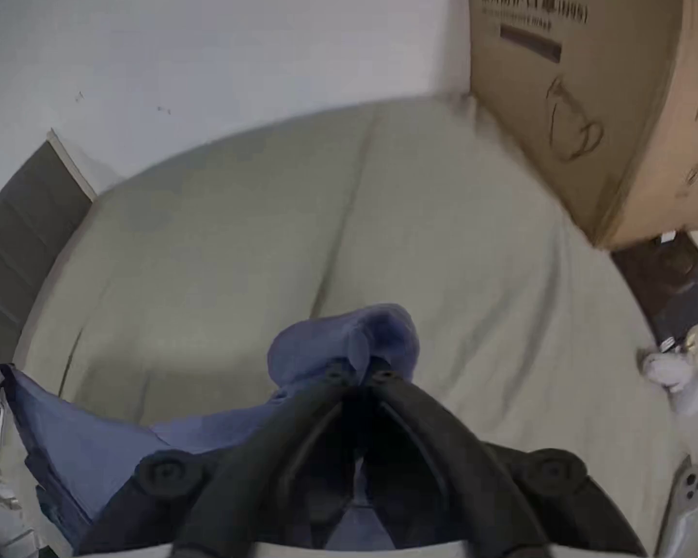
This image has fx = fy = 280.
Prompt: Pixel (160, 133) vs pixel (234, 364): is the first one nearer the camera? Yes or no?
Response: No

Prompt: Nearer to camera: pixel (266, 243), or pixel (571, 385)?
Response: Pixel (571, 385)

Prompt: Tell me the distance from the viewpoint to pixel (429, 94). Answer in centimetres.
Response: 62.4 cm

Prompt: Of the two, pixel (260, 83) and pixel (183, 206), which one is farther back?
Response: Pixel (260, 83)

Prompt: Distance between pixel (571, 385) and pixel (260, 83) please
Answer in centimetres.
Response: 89.8 cm

